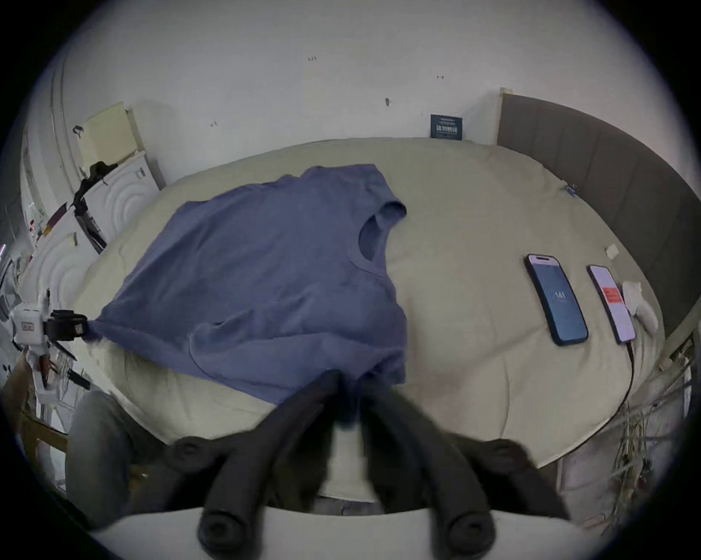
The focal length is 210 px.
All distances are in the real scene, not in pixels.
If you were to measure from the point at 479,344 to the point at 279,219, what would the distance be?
347mm

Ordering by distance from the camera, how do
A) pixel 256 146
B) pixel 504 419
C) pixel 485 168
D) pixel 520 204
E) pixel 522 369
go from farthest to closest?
pixel 256 146 → pixel 485 168 → pixel 520 204 → pixel 522 369 → pixel 504 419

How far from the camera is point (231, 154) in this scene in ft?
3.212

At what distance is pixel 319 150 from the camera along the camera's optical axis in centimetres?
73.7

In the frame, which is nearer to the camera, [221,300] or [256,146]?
[221,300]

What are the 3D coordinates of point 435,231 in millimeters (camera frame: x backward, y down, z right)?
(-303, -75, 132)

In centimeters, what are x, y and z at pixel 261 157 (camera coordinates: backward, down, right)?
(-82.9, -58.3, -42.5)

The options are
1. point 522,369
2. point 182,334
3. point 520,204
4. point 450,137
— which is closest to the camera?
point 522,369

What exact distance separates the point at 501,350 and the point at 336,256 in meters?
0.225

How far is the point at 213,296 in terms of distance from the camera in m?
0.240

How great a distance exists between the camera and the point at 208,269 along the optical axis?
0.274 m

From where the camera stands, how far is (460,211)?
0.334 metres

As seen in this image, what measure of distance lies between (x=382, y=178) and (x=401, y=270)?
0.254m

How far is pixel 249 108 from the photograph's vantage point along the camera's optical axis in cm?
78.8

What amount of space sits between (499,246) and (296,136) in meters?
1.099

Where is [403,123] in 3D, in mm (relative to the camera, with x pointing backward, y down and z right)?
(-850, -801, 272)

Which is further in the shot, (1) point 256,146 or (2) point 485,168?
(1) point 256,146

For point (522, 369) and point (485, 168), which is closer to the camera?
point (522, 369)

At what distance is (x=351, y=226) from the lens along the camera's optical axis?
30.5 cm

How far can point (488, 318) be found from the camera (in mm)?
202

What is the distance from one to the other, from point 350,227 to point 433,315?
0.566ft

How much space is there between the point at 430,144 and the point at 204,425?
40.04 inches

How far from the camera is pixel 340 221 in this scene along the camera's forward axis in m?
0.316
